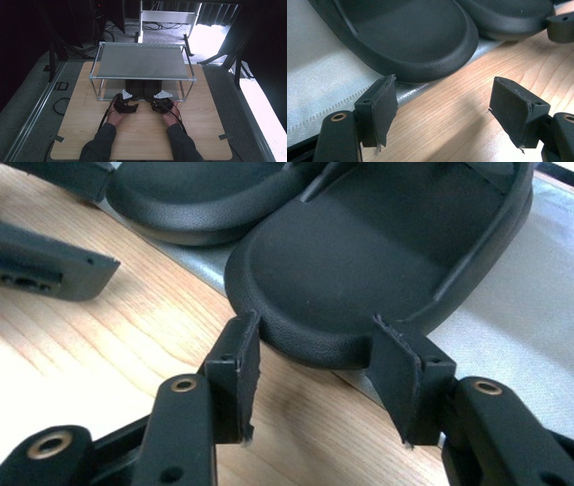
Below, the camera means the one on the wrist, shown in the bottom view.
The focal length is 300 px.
How much is the distance from the grey mat at pixel x=513, y=324 to the point at x=310, y=357?

0.143 metres

Can you estimate how far the point at x=187, y=216 is from the point at x=192, y=322?

0.048 metres

Estimate the camera's range to the grey mat at pixel x=513, y=324.

0.167 metres

depth of the point at x=555, y=299 relative to the point at x=310, y=357, how much more

0.089 metres

